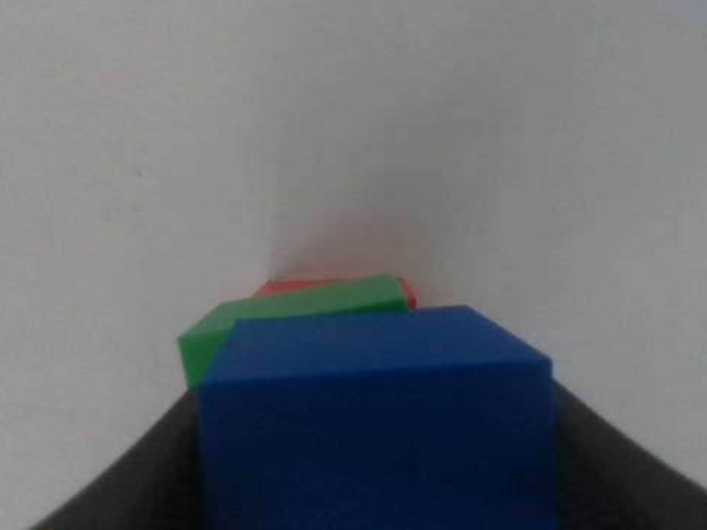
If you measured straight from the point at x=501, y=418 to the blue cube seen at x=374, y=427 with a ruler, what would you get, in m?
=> about 0.019 m
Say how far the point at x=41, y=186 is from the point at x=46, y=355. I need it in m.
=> about 0.058 m
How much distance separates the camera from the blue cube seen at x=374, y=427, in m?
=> about 0.094 m
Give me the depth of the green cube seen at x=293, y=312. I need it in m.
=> about 0.152 m
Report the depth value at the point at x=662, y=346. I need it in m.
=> about 0.228 m
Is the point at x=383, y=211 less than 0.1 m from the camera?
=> no
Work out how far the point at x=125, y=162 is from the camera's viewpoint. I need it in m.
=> about 0.226 m
